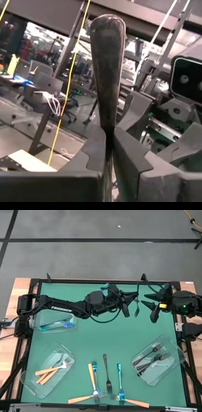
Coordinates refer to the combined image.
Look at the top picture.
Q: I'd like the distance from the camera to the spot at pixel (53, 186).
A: I'd estimate 3.5cm.
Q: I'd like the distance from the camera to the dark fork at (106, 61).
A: I'd estimate 8.1cm.
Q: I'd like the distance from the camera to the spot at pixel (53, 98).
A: I'd estimate 191.1cm.
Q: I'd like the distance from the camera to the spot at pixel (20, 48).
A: I'd estimate 347.6cm.
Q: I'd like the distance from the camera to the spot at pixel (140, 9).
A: I'd estimate 293.7cm.
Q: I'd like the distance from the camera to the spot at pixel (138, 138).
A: I'd estimate 18.9cm.
